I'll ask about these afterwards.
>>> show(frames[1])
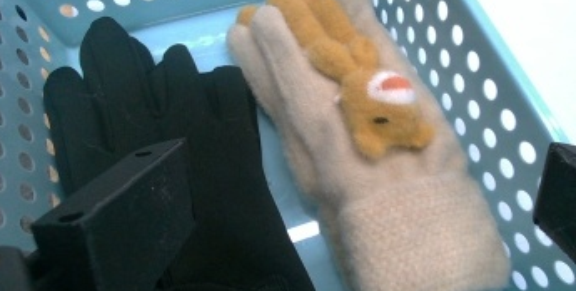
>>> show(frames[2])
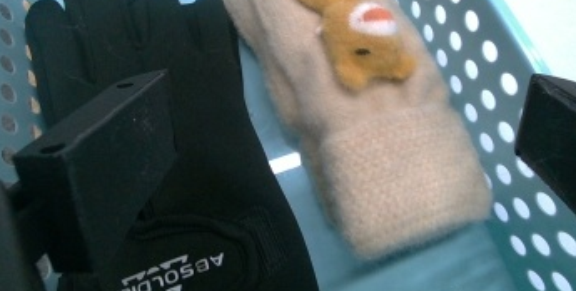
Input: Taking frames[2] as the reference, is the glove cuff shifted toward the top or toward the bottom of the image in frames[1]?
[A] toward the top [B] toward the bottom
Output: B
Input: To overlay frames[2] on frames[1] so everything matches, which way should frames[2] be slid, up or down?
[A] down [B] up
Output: A
